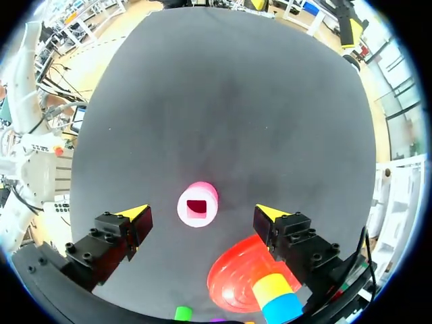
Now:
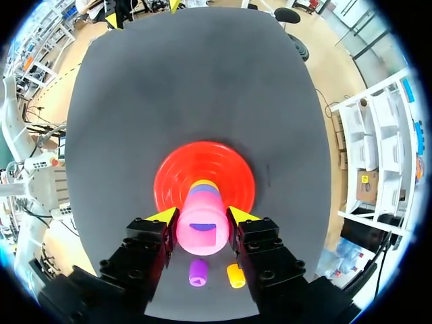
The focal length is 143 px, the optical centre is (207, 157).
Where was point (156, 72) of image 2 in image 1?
[258, 98]
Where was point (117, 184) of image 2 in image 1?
[154, 246]
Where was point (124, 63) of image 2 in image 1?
[203, 55]
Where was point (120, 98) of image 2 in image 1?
[188, 114]
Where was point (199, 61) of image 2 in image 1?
[313, 112]
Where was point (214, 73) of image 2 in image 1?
[326, 139]
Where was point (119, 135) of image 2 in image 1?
[175, 181]
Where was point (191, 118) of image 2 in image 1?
[292, 197]
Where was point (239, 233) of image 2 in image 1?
on the gripper
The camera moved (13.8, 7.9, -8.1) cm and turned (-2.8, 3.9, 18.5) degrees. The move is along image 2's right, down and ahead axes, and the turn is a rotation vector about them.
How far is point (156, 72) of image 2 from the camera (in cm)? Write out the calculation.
Match in image 1: (258, 98)
Lens distortion: too large to triangulate
Depth ≈ 25.3 cm
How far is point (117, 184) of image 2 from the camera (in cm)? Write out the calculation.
Match in image 1: (154, 246)
Lens distortion: too large to triangulate
Depth ≈ 24.2 cm
